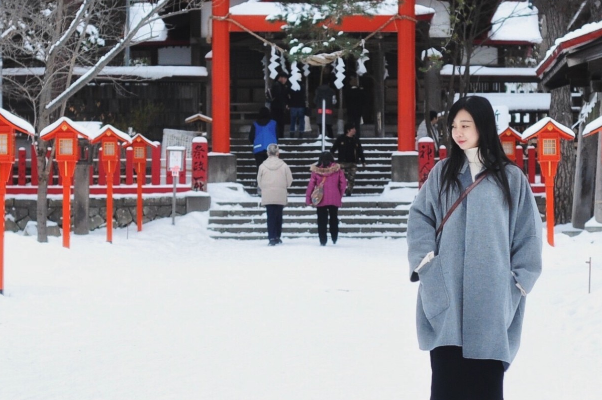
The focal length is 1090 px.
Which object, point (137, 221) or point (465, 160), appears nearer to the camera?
point (465, 160)

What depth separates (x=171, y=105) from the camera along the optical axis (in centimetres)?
2733

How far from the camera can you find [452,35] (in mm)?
22821

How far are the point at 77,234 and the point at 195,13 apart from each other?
1145 centimetres

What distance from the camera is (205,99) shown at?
90.1ft

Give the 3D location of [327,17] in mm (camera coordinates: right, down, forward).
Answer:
(434, -3006, 17797)

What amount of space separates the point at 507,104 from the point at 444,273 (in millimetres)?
22529

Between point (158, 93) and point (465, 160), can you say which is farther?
point (158, 93)

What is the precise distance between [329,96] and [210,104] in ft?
14.5

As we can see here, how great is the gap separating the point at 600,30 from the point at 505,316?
389 inches

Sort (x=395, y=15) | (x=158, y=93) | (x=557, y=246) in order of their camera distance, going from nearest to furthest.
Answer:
(x=557, y=246) → (x=395, y=15) → (x=158, y=93)

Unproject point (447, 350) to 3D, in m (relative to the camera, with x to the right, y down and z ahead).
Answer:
(0.61, 0.63, 4.53)

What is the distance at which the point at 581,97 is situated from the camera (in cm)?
2815

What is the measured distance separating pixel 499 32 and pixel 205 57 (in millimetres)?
7755

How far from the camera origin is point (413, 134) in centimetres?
2227

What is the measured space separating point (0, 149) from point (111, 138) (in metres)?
6.94

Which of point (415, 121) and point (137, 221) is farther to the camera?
point (415, 121)

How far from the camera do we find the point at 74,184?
1703 cm

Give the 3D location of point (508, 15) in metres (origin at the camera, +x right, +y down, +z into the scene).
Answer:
(5.50, -4.89, 28.57)

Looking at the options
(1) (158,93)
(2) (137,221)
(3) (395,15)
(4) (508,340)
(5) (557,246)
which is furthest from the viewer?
(1) (158,93)

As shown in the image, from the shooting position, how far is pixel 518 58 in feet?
97.2

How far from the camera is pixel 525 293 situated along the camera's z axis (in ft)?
15.2

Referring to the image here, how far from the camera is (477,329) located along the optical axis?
4.46 m
